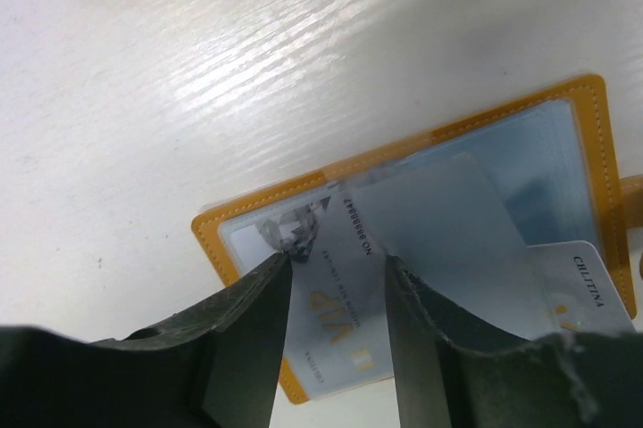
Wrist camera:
Q1. Swinging the camera left or right would put the card holder seen at (559, 187) closer to the centre of view. Which is it? Return JSON.
A1. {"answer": "right"}

Q2. A vertical line starts at the photo's centre and slides sideways. To reach a side edge without ever crossing the tan-orange wallet seen at (638, 201), which way should it slide, right or left? Return JSON.
A2. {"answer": "left"}

